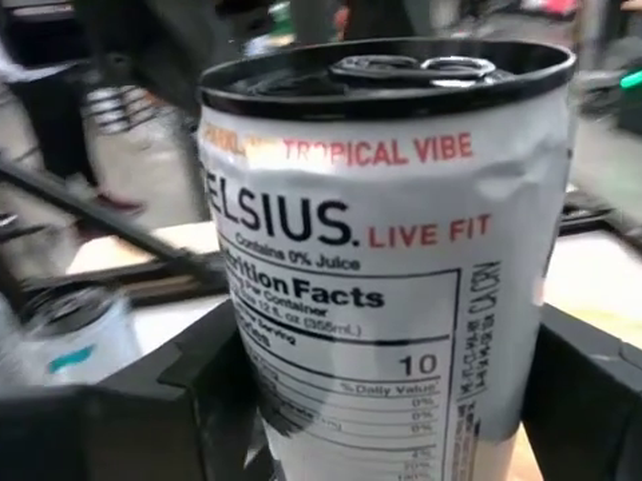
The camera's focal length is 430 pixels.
Question: Depth reading at the spot at pixel (121,258)? Reply in plain English.
Answer: That's 596 millimeters.

Question: Report the depth value at the spot at pixel (139,207). Reply in plain English.
Answer: That's 2440 millimeters.

Question: What depth does the camera see the spot at pixel (389,56) at? Reply in plain English.
Answer: I'd say 83 millimeters.

Question: If I drew a straight line from the spot at pixel (18,22) to the spot at pixel (603,118), how long would it be? Reply in plain English.
Answer: They're about 3869 millimeters apart.

Question: which one closer to camera, the spot at pixel (18,22) or the spot at pixel (633,169)? Reply in plain English.
Answer: The spot at pixel (18,22) sits closer.

Question: Please determine how far apart the spot at pixel (284,76) and the spot at pixel (633,169) are. Reply in plain English.
Answer: It comes to 3022 millimeters.

